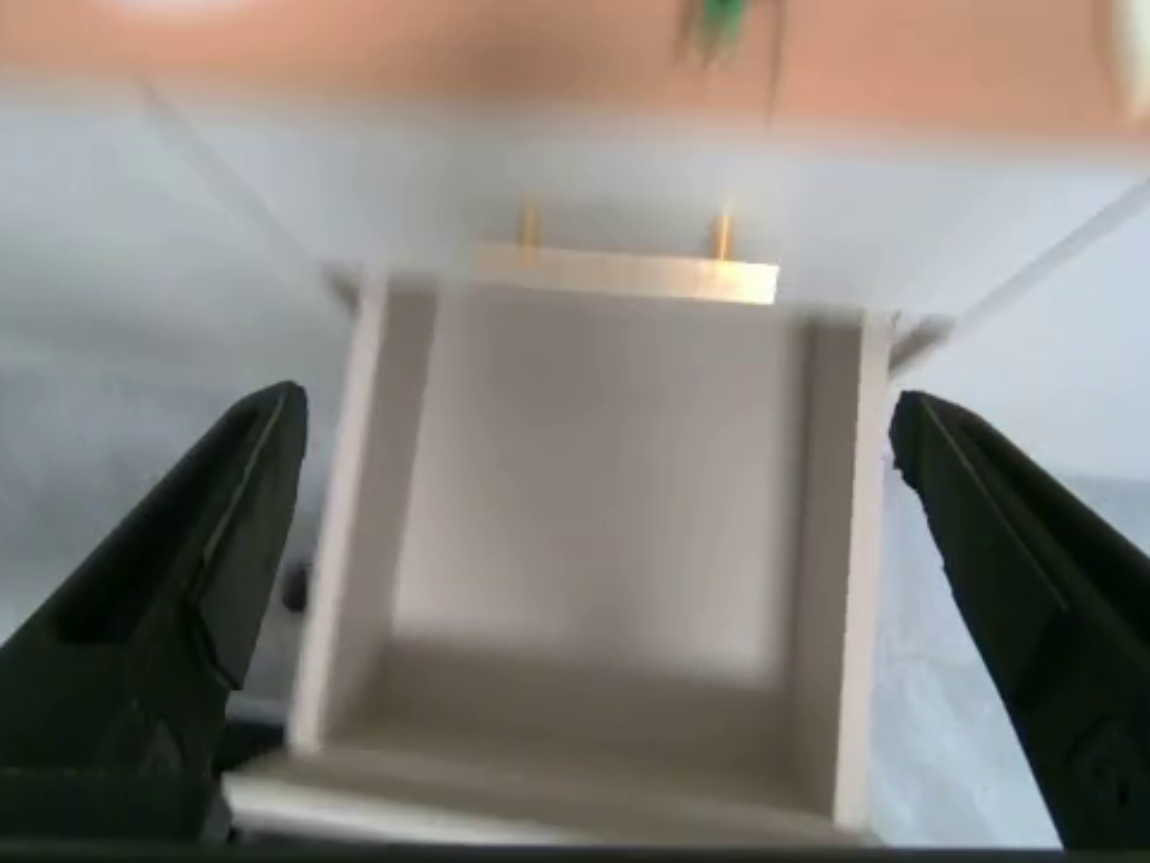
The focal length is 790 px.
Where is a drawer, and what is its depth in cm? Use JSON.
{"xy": [585, 674], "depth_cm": 62.3}
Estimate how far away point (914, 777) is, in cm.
89.9
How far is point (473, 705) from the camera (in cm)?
62.3
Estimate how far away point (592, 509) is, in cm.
65.3
